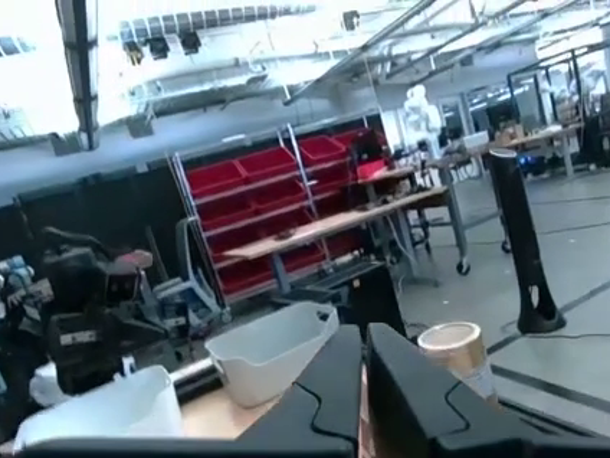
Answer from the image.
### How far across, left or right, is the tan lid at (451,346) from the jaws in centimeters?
10.7 centimeters right

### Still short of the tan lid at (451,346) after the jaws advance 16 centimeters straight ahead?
yes

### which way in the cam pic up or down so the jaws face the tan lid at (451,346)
down

